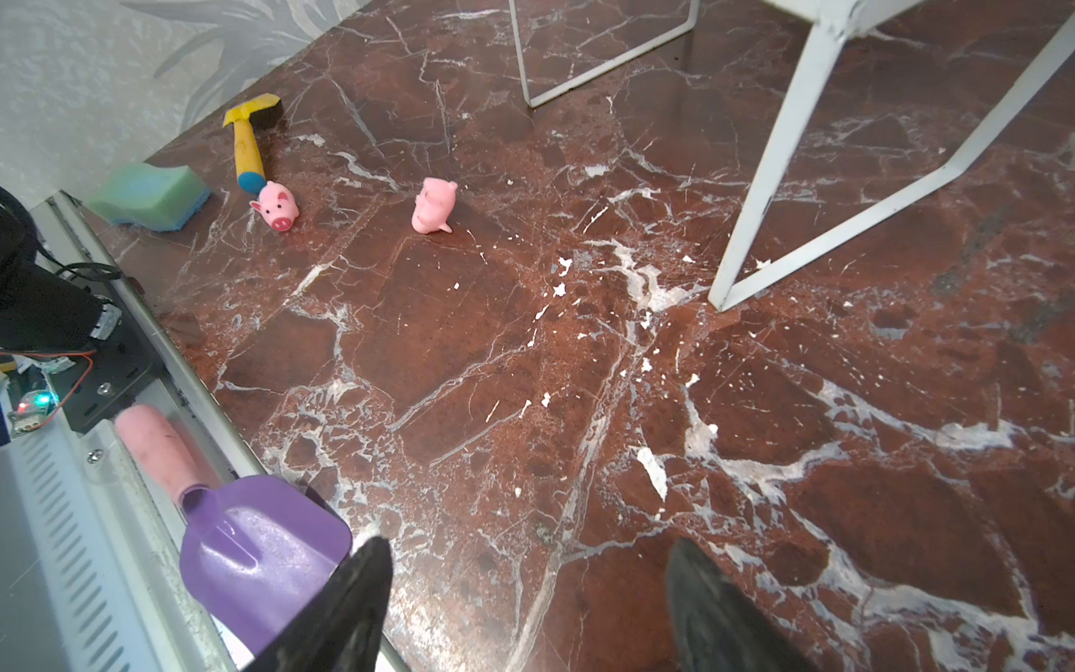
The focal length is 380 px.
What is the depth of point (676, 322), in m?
0.255
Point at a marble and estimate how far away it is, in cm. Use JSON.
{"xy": [505, 386], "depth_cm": 25.5}
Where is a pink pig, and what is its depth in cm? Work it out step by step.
Location: (274, 204)
Opposite edges: (261, 189), (293, 221)
Size in pixels = √((293 − 261)² + (221 − 189)²) = 45 px
Actual size ≈ 4.1 cm
Distance = focal length × actual size / size in pixels = 380 × 4.1 / 45 = 34.6 cm
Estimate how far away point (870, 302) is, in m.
0.238
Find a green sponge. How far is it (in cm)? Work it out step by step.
Location: (151, 197)
Opposite edges: (95, 193), (205, 201)
Size in pixels = √((205 − 95)² + (201 − 193)²) = 110 px
Actual size ≈ 11.6 cm
Distance = focal length × actual size / size in pixels = 380 × 11.6 / 110 = 40.1 cm
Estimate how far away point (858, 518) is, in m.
0.188
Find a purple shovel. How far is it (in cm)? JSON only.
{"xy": [263, 551], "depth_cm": 21.2}
